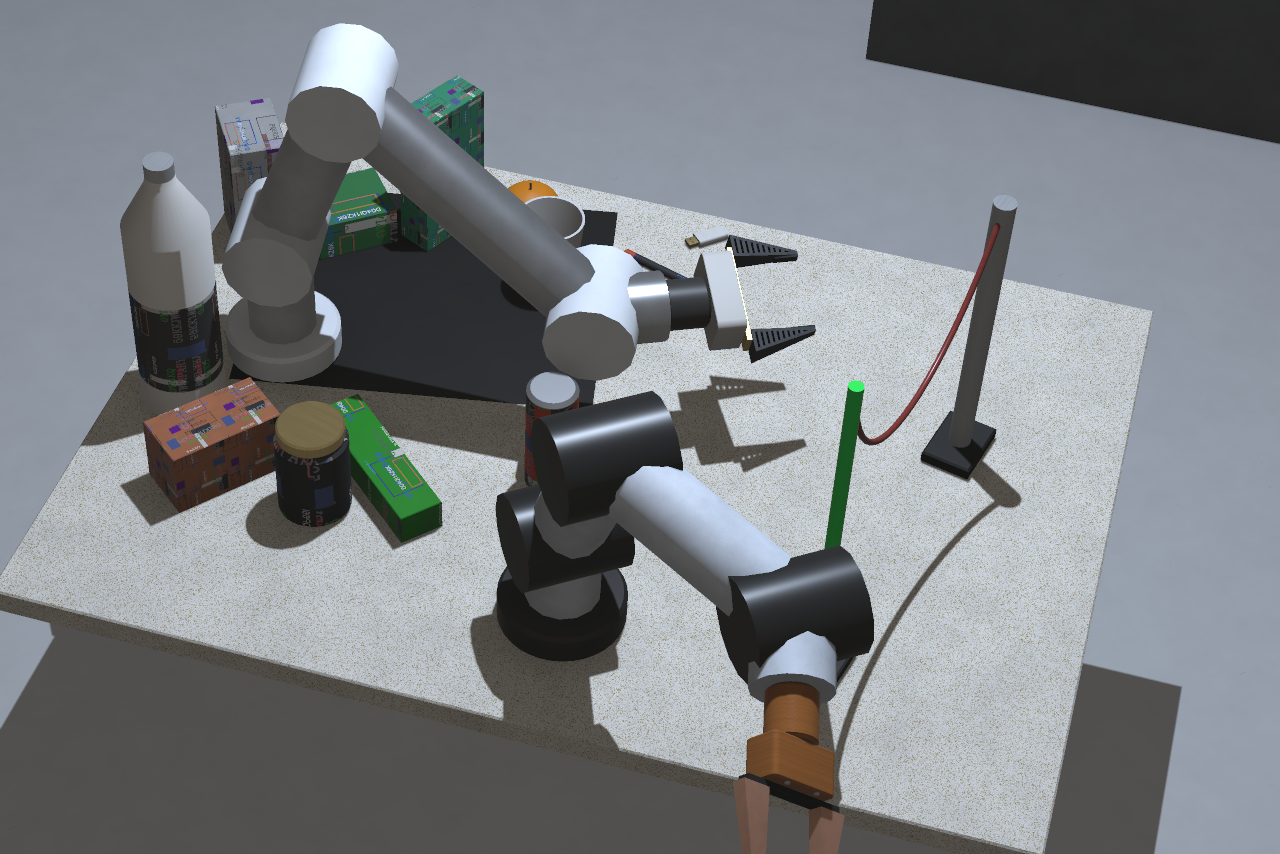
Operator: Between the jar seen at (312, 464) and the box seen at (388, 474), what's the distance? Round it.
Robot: 0.1 m
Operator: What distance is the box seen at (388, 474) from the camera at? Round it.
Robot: 2.6 m
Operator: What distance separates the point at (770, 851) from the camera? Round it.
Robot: 3.1 m
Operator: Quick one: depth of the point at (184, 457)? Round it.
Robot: 2.5 m
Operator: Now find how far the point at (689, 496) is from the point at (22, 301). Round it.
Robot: 1.8 m
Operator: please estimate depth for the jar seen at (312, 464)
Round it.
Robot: 2.5 m
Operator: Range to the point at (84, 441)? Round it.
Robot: 2.6 m
